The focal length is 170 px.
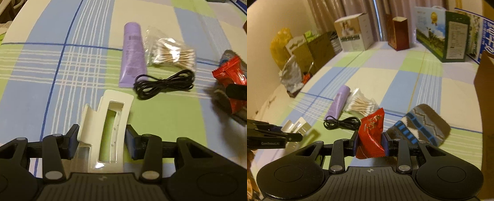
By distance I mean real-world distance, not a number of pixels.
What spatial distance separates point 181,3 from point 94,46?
0.283 m

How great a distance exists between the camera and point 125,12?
29.8cm

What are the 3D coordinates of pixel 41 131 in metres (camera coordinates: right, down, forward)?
(-0.095, 0.038, 0.176)

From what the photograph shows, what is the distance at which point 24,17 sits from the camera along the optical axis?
9.98 inches

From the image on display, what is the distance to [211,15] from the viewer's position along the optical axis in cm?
36.0

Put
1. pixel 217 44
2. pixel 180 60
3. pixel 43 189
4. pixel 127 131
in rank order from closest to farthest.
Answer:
pixel 43 189 < pixel 127 131 < pixel 180 60 < pixel 217 44

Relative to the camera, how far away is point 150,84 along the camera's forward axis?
8.42 inches

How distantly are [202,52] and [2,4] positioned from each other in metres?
1.168

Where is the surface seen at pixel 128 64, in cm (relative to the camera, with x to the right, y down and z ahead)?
(0.7, -5.0, 22.5)

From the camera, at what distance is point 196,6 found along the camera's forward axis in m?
0.365

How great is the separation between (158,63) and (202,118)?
0.105 meters

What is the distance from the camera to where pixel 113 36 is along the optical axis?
0.855ft

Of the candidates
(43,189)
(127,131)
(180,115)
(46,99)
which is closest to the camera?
(43,189)

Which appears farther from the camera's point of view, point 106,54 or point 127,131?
point 106,54

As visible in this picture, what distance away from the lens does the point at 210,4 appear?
0.395m

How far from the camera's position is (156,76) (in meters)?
0.239

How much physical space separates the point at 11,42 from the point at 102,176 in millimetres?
277

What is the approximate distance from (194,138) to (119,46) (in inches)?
6.96

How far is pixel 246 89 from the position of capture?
15.4 centimetres

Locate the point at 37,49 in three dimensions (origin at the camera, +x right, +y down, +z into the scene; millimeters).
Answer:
(-135, -81, 227)

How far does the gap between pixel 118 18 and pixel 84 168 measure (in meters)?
0.260

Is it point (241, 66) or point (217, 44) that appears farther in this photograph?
point (217, 44)

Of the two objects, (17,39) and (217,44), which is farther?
(217,44)
